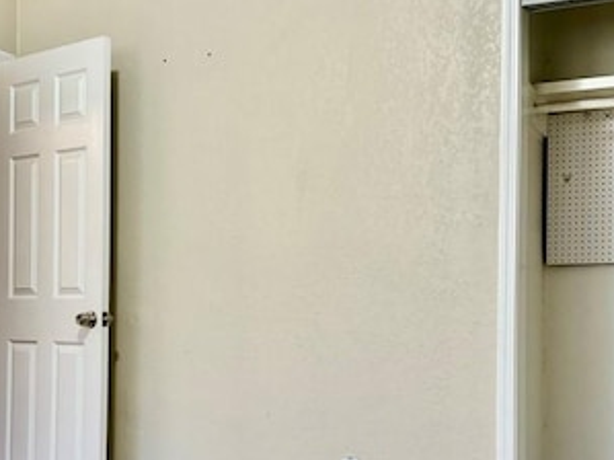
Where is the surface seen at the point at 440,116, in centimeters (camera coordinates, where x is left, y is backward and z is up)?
(-48, -326, 40)

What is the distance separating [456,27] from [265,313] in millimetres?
1276

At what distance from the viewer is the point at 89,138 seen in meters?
3.64

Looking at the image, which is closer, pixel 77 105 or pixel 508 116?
pixel 508 116

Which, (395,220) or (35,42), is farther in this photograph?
(35,42)

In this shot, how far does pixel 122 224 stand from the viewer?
383cm

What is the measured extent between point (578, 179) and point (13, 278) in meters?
2.43

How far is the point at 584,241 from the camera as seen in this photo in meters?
3.68

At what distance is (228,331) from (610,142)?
67.7 inches

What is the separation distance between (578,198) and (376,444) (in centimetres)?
134

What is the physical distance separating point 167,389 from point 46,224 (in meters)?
0.86

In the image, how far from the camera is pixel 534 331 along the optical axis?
3.55m

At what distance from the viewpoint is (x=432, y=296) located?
10.5 feet

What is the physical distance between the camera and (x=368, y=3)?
342 cm

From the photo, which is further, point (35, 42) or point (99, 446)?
point (35, 42)

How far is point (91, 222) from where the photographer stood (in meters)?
3.60

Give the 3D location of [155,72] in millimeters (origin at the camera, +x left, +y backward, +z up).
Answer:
(643, -3825, 657)

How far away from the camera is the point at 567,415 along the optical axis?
3674 millimetres

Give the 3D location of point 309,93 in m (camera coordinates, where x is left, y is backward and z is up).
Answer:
(-0.01, -3.50, 0.52)

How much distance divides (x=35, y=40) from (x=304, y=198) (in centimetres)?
158

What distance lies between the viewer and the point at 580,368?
368cm
